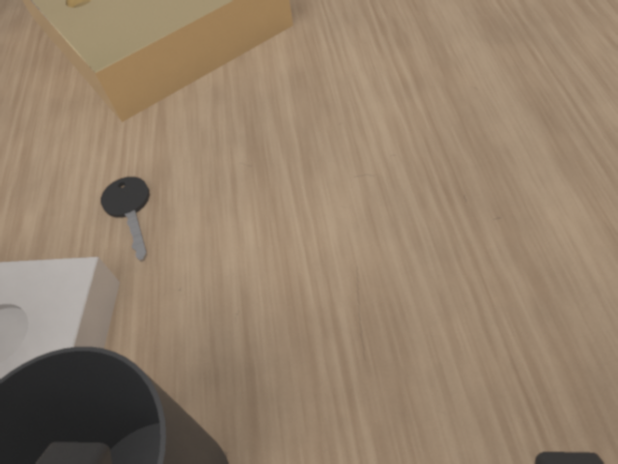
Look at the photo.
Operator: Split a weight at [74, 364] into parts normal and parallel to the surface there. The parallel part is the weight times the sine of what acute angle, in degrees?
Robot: 90 deg.
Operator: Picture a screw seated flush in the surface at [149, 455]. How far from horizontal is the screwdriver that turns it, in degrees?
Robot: 90 deg.
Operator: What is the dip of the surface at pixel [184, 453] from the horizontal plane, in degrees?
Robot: 90 deg.
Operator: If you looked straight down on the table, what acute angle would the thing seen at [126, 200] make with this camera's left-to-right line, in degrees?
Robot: 77 deg.
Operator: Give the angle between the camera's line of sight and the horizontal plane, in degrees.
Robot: 55 deg.
